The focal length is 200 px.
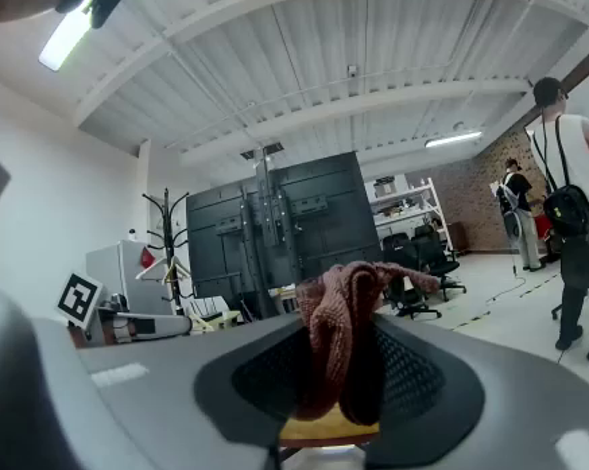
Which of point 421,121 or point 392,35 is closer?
point 392,35

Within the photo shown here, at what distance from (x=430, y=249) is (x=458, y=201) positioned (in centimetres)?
278.4

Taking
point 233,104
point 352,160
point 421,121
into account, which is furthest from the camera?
point 421,121

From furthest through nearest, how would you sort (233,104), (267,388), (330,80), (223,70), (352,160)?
(233,104), (330,80), (223,70), (352,160), (267,388)

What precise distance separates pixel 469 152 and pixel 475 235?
6.931 ft

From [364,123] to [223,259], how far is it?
2.762 m

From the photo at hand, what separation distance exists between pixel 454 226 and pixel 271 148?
5.257 m

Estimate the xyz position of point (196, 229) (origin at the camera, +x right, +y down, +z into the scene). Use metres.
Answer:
(-0.666, -0.029, 1.369)

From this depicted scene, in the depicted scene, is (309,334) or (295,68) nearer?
(309,334)

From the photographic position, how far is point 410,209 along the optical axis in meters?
3.236

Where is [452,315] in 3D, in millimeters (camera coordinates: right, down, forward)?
(1768, 1000, 1851)

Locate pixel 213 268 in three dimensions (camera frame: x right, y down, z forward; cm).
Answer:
(-50.9, 21.2, 128.5)

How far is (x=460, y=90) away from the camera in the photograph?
5.522 ft

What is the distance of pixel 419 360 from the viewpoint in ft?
0.200

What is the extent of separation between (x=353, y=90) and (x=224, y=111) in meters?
1.564

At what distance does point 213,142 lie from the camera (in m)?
2.730

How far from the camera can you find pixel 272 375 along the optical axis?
0.078 meters

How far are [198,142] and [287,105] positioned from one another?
1390 mm

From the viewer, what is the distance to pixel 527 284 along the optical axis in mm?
1484

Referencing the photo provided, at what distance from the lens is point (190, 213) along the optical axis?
1.411 m

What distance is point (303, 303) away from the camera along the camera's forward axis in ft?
0.339

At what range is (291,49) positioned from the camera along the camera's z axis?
144.7 cm

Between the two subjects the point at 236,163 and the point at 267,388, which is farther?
the point at 236,163
